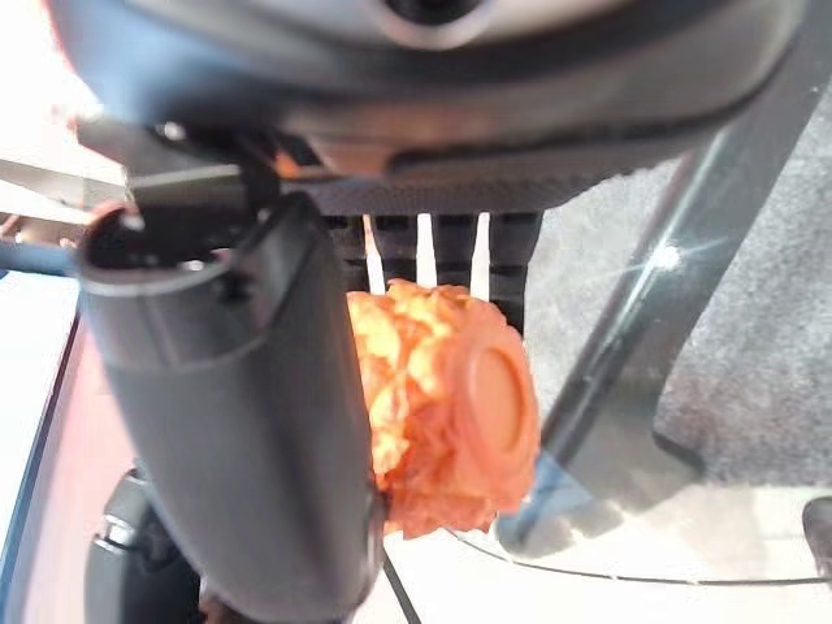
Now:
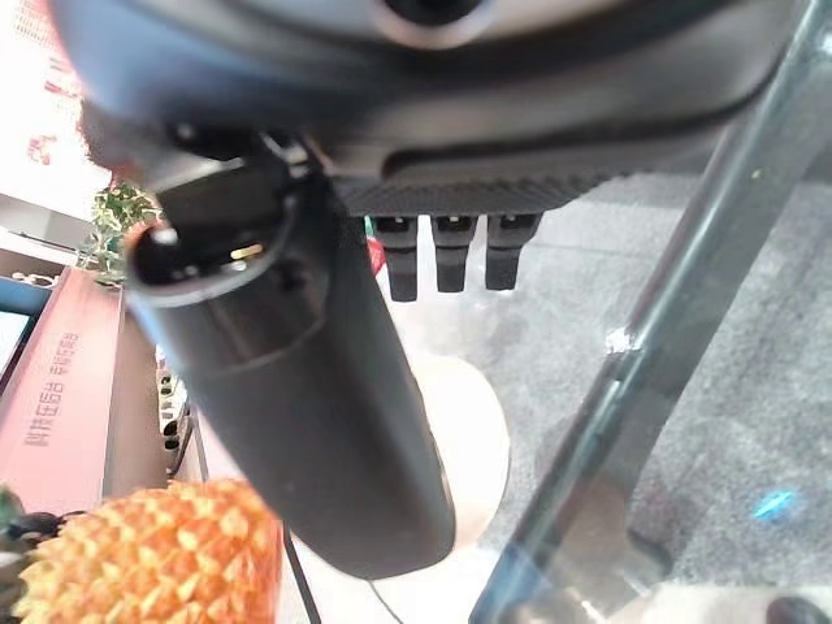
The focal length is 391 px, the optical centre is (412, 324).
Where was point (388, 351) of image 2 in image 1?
on the gripper
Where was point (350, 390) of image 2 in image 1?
on the gripper
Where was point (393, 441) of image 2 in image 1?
on the gripper
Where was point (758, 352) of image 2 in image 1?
[812, 245]
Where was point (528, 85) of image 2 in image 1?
on the gripper
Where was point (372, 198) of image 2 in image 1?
on the gripper
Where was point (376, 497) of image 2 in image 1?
on the gripper
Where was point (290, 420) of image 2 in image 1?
on the gripper
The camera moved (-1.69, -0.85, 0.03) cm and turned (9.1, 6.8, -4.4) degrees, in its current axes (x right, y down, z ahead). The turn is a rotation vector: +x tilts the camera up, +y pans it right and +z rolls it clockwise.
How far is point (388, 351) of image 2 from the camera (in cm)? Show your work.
Same point in image 1: it moves with the camera, so can't triangulate
Estimated depth: about 7.1 cm
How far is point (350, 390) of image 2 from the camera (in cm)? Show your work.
Same point in image 1: it moves with the camera, so can't triangulate
Estimated depth: about 6.3 cm
